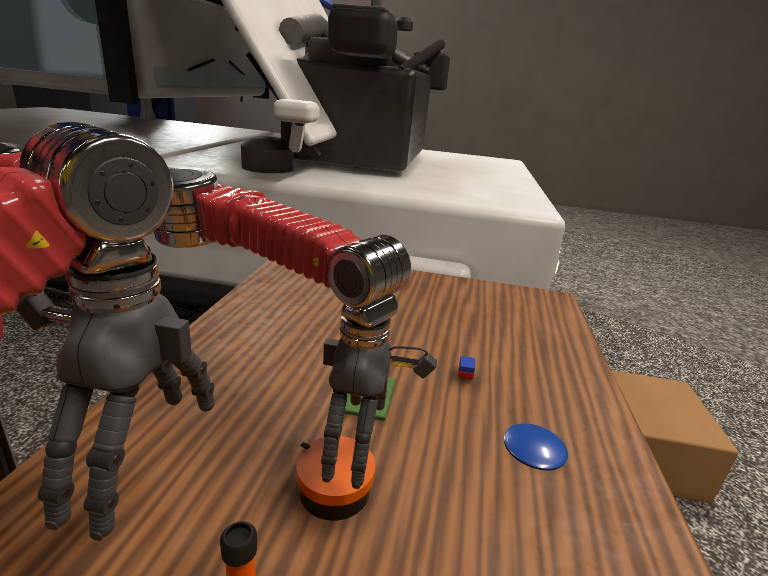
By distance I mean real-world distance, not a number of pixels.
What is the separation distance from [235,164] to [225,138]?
843 millimetres

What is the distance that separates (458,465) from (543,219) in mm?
1466

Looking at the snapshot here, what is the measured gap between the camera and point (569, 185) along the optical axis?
254.83 inches

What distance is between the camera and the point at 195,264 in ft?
7.600

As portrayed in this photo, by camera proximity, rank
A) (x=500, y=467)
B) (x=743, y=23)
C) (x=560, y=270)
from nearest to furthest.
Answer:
(x=500, y=467) < (x=560, y=270) < (x=743, y=23)

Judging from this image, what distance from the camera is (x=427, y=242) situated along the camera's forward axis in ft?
6.741

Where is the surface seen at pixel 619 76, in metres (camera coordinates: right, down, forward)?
(3.028, -2.719, 5.852)

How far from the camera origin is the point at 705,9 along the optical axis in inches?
213.89

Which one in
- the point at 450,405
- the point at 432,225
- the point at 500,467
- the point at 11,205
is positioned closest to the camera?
the point at 11,205

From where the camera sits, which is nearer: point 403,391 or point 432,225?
point 403,391

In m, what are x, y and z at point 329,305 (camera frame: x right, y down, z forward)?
(-0.140, 0.045, 1.173)

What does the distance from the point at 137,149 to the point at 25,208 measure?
0.071 metres

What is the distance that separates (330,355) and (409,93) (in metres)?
1.974

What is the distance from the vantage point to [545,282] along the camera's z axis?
2036 mm

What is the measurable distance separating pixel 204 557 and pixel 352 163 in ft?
6.939

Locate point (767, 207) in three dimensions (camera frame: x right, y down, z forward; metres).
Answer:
(5.174, -1.086, 6.141)

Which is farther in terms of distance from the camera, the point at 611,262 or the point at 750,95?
the point at 750,95

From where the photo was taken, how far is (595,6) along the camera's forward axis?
5.609 meters

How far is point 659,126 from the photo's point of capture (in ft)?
19.658

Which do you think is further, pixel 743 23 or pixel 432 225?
pixel 743 23

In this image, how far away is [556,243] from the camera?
6.433 ft

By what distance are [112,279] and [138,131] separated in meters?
3.236

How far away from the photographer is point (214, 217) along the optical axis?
23.94 inches
